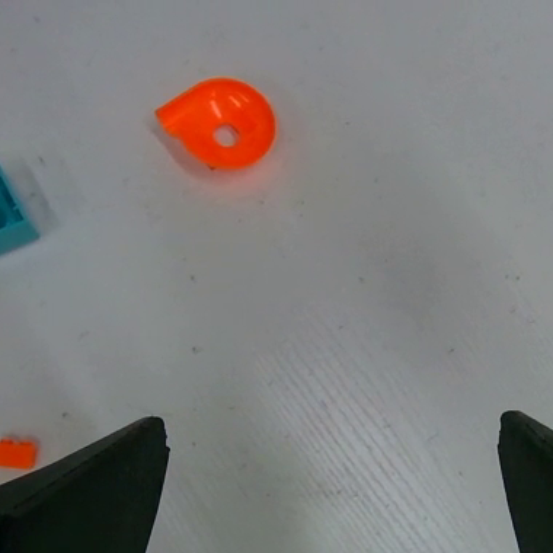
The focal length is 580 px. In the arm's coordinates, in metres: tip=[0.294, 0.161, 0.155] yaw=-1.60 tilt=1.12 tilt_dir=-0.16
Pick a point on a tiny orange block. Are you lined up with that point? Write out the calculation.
Tiny orange block: pixel (8, 454)
Spot straight below the gripper: (272, 454)
Error right in the picture ≈ -0.112 m
Error up in the picture ≈ -0.001 m
Picture right, in the arm's axes = (cos(yaw), sin(yaw)) = (cos(-1.60), sin(-1.60)) = (-0.029, -1.000)
Picture up, in the arm's axes = (-sin(yaw), cos(yaw)) = (1.000, -0.029)
Move = error right × picture right + error up × picture up = -0.112 × (-0.029, -1.000) + (-0.001) × (1.000, -0.029) = (0.002, 0.112) m
Goal = tip + move = (0.294, 0.161) + (0.002, 0.112) = (0.296, 0.273) m
Length of the move = √(0.002² + 0.112²) = 0.112 m
Lined up (within 0.02 m)? 0.112 ≥ 0.02, so no
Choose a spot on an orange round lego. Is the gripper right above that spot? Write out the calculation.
Orange round lego: pixel (221, 120)
Spot straight below the gripper: (272, 454)
Error right in the picture ≈ -0.031 m
Error up in the picture ≈ 0.158 m
Picture right, in the arm's axes = (cos(yaw), sin(yaw)) = (cos(-1.60), sin(-1.60)) = (-0.029, -1.000)
Picture up, in the arm's axes = (-sin(yaw), cos(yaw)) = (1.000, -0.029)
Move = error right × picture right + error up × picture up = -0.031 × (-0.029, -1.000) + 0.158 × (1.000, -0.029) = (0.159, 0.026) m
Goal = tip + move = (0.294, 0.161) + (0.159, 0.026) = (0.453, 0.187) m
Length of the move = √(0.159² + 0.026²) = 0.161 m
Lined up (within 0.02 m)? 0.161 ≥ 0.02, so no
